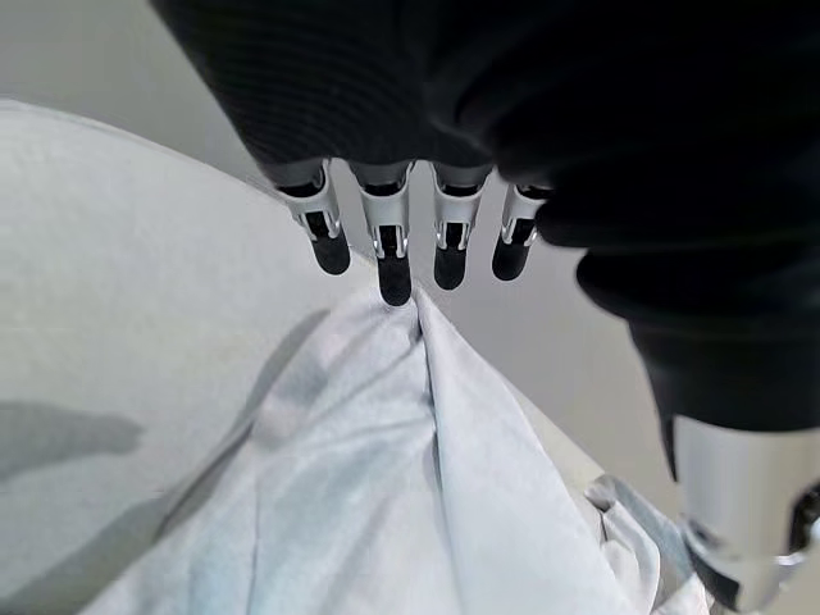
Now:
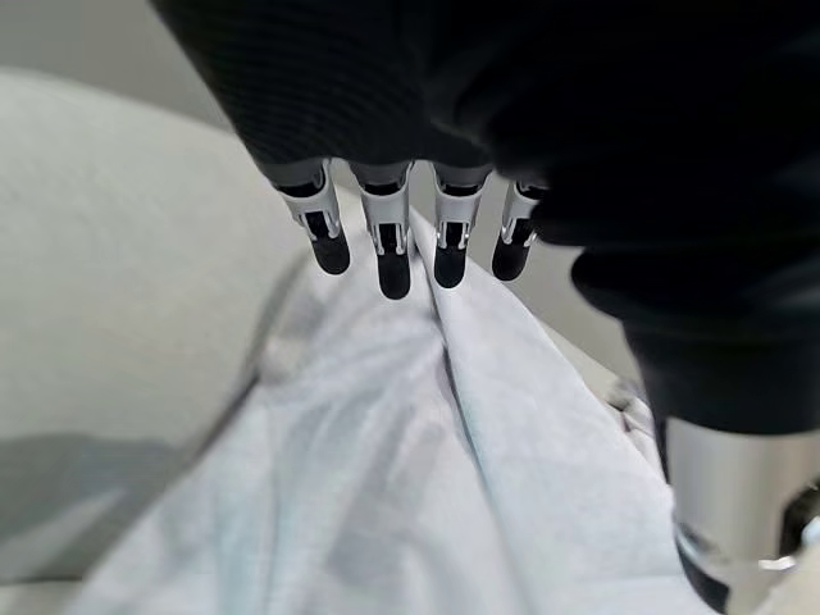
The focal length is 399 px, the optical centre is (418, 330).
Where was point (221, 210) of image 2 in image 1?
[247, 278]
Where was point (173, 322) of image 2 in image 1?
[180, 376]
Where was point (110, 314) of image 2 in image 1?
[123, 362]
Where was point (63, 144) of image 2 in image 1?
[119, 204]
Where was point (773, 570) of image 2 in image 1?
on the gripper
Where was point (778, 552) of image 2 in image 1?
on the gripper
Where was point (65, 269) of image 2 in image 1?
[92, 315]
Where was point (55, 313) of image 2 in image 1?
[71, 355]
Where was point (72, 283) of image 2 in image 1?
[94, 329]
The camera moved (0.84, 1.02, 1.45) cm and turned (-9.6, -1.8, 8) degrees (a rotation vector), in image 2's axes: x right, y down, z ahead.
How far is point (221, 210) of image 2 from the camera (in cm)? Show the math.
Same point in image 1: (247, 278)
Lens distortion: small
Without the rotation = (247, 278) rotated by (9.6, 1.8, -8) degrees = (246, 234)
Disparity in x = 246 - 221 = 25 px
Pixels from centre = 246 - 418 = -172 px
Depth = (focal length * move right - pixels from centre * move ahead) / disparity = (399 * 0.84 - (-172) * 1.45) / 25 = (335.16 - (-249.4)) / 25 = 584.56 / 25 = 23.4 cm
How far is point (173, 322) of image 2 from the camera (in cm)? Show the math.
Same point in image 1: (180, 376)
Lens distortion: small
Without the rotation = (180, 376) rotated by (9.6, 1.8, -8) degrees = (203, 340)
Disparity in x = 203 - 173 = 30 px
Pixels from centre = 203 - 418 = -215 px
Depth = (focal length * move right - pixels from centre * move ahead) / disparity = (399 * 0.84 - (-215) * 1.45) / 30 = (335.16 - (-311.75)) / 30 = 646.91 / 30 = 21.6 cm
